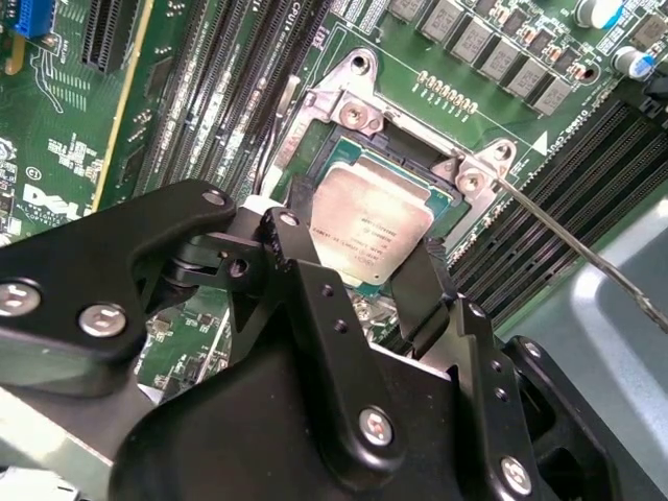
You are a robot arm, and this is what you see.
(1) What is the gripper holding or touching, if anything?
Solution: Its fingers are on either side of the processor and seem to be gripping it at the socket.
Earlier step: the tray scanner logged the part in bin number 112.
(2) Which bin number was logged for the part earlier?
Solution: Bin 112.
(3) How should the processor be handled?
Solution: Hold it gently by its edges and avoid touching the contacts underneath.
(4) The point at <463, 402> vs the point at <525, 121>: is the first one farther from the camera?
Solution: no
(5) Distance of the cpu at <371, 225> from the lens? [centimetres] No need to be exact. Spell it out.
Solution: fifteen centimetres
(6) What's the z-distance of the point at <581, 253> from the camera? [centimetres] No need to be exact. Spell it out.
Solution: ten centimetres
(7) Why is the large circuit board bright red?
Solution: It isn't red; it's green.
